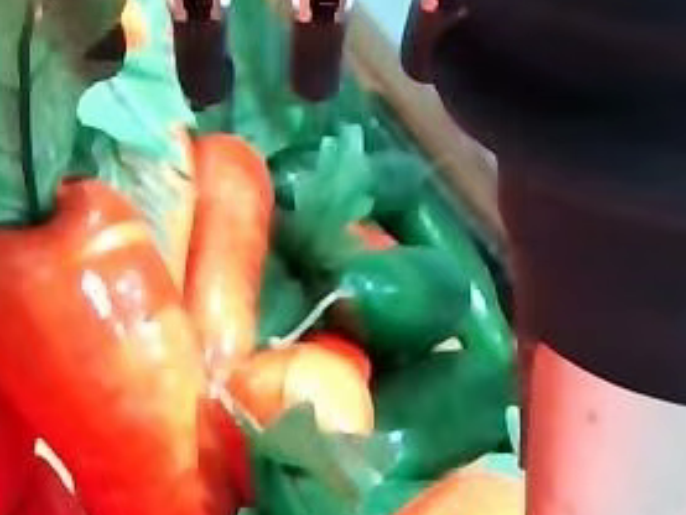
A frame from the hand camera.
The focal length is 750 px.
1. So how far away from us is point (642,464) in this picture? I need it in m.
0.080
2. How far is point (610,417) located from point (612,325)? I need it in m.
0.011
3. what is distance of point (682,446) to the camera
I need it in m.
0.078
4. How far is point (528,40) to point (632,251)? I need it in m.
0.021
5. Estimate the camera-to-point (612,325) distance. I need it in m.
0.073
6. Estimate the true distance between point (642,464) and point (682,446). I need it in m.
0.004
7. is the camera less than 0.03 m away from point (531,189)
nope
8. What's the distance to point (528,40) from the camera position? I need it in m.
0.062
